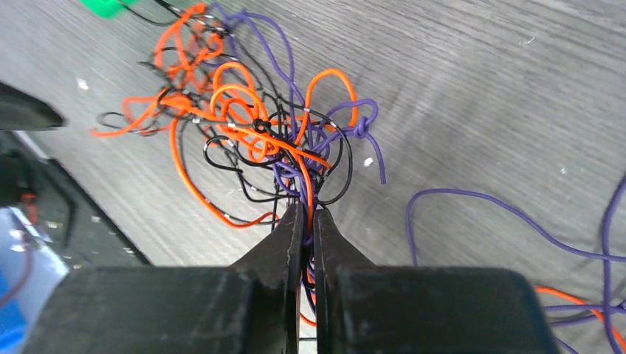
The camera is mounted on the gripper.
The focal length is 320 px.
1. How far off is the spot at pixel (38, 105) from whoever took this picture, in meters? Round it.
The distance from the camera to the spot at pixel (38, 105) is 0.13 m.
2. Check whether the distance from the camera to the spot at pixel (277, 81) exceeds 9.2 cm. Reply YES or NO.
YES
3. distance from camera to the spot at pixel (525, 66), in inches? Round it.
The z-distance from the camera to the spot at pixel (525, 66) is 5 in.
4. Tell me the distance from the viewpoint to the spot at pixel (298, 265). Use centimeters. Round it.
The spot at pixel (298, 265) sits 9 cm from the camera.
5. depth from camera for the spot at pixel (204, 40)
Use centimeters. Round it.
The range from the camera to the spot at pixel (204, 40) is 20 cm.
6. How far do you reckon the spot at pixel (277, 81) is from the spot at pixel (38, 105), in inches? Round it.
Straight-line distance, the spot at pixel (277, 81) to the spot at pixel (38, 105): 4 in.
